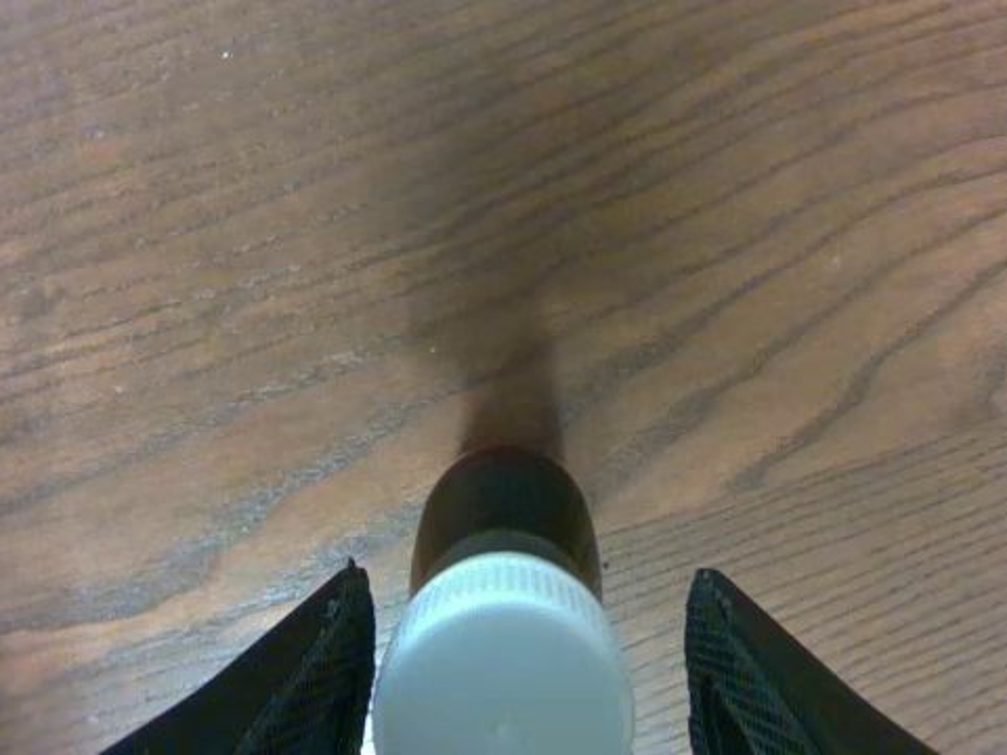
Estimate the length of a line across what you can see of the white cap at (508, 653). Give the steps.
Real span: about 2.6 cm
Opposite edges: (387, 653), (619, 653)
Span in pixels = 619 - 387 = 232 px
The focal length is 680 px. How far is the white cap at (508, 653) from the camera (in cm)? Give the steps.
Depth = focal length * real span / span in pixels = 680 * 2.6 / 232 = 7.6 cm
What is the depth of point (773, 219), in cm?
19.2
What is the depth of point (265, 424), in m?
0.185
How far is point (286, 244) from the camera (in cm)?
18.7
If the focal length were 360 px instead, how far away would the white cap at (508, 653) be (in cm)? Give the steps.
Depth = focal length * real span / span in pixels = 360 * 2.6 / 232 = 4.0 cm
